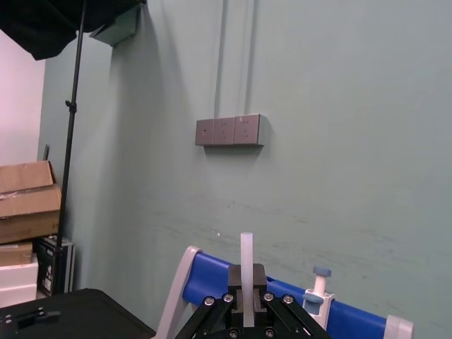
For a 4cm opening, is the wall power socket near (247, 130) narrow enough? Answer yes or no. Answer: No
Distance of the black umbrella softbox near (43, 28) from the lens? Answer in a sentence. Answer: Its depth is about 102.3cm.
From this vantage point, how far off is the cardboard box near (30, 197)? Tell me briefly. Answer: Around 154.8cm.
